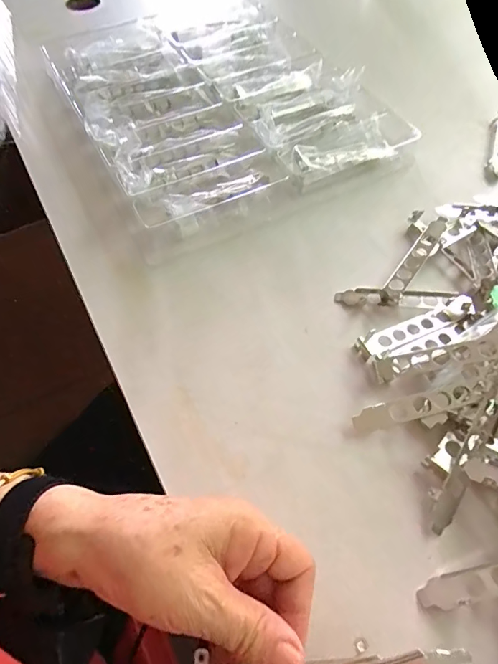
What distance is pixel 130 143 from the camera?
1.499 feet

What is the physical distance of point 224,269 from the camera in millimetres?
419

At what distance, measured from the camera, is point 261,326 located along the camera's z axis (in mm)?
385

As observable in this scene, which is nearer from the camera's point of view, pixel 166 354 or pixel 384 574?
pixel 384 574

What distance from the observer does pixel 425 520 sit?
0.295 metres

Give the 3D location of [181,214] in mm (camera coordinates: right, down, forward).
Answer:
(-67, -115, 412)

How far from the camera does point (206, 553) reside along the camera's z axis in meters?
0.210

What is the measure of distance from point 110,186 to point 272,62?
0.279 meters

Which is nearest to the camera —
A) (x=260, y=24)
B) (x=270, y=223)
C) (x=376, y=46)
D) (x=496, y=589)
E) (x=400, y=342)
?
(x=496, y=589)

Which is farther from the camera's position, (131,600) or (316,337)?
(316,337)

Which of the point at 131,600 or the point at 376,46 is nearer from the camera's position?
the point at 131,600

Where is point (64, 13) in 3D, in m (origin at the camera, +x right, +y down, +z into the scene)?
(-0.308, -0.533, 0.700)

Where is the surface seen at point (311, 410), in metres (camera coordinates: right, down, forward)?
(0.051, 0.063, 0.338)

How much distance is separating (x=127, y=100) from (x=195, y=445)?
16.99 inches

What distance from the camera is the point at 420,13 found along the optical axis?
782 millimetres

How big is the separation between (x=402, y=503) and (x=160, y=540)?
0.182m

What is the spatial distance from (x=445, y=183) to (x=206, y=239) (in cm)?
27.7

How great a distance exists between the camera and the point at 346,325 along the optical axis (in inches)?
14.95

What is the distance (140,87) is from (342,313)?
15.97 inches

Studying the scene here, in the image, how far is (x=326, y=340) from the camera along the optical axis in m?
0.374

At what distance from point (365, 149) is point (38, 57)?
47.8 cm

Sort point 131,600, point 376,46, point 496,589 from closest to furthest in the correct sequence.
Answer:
point 131,600, point 496,589, point 376,46

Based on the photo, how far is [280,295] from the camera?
0.403m
